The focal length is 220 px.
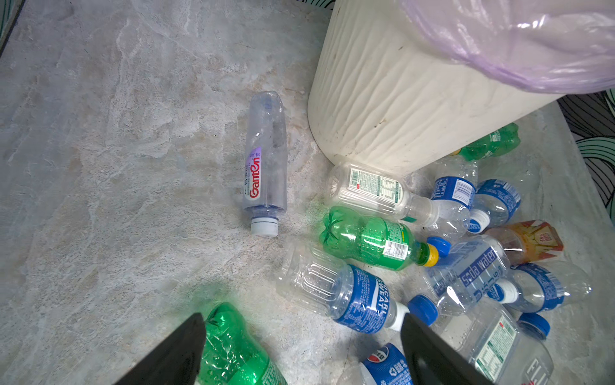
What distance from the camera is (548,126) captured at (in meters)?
0.537

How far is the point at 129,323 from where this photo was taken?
0.225m

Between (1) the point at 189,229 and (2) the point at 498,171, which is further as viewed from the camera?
(2) the point at 498,171

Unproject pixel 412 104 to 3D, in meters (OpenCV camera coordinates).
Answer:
(0.098, -0.079, 0.195)

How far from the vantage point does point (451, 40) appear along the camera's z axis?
0.138m

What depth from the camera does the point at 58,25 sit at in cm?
29.4

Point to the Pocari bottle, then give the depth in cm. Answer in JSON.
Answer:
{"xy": [361, 301], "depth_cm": 23.1}

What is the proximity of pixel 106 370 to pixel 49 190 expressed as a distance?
0.625ft

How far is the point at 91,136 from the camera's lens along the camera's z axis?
0.266 m

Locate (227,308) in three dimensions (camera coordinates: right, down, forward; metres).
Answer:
(-0.075, 0.103, 0.216)

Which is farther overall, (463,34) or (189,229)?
(189,229)

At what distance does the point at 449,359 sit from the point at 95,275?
313mm

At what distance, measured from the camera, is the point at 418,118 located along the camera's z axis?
0.202 meters

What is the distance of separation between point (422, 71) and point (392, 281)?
256mm

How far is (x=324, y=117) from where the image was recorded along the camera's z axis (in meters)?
0.299

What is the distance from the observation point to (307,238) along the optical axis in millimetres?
302

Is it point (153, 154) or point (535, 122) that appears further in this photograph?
point (535, 122)

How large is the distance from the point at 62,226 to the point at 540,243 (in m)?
0.640
